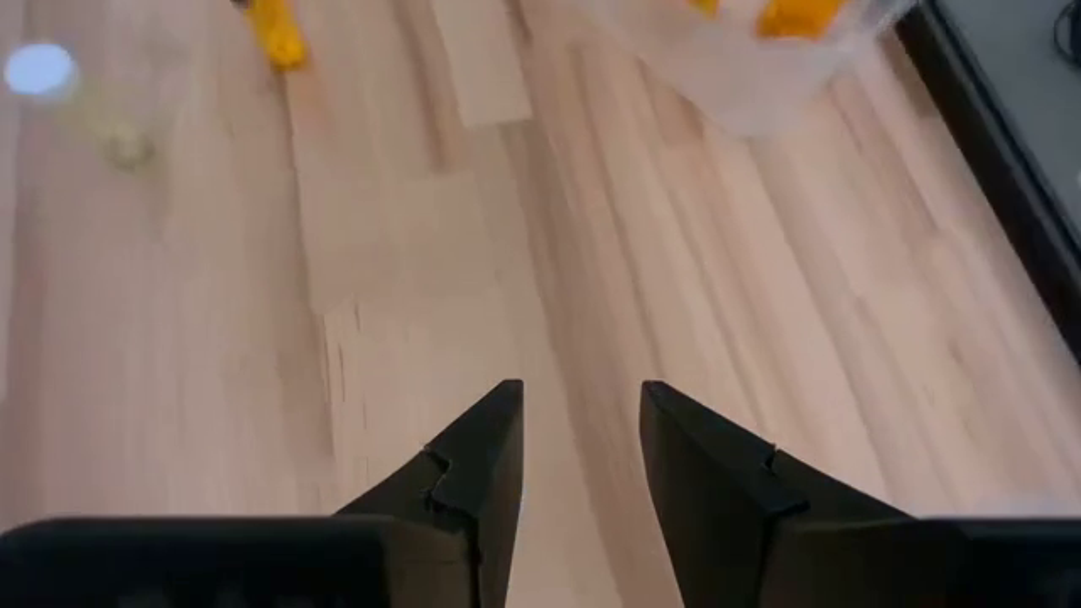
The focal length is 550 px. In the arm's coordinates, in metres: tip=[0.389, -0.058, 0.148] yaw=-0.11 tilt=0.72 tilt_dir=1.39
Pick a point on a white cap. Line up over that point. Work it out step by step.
White cap: at (43, 68)
Spot straight below the gripper: (541, 465)
Error right in the picture ~ -0.217 m
Error up in the picture ~ 0.154 m
Picture right, in the arm's axes = (cos(yaw), sin(yaw)) = (cos(-0.11), sin(-0.11)) = (0.994, -0.110)
Picture up, in the arm's axes = (-sin(yaw), cos(yaw)) = (0.110, 0.994)
Move = error right * picture right + error up * picture up = -0.217 * (0.994, -0.110) + 0.154 * (0.110, 0.994) = (-0.199, 0.177) m
Target = tip + move = (0.389, -0.058) + (-0.199, 0.177) = (0.190, 0.119) m
Distance to move = sqrt((-0.199)**2 + 0.177**2) = 0.266 m
Lined up before the move (within 0.02 m)? 0.266 >= 0.02, so no
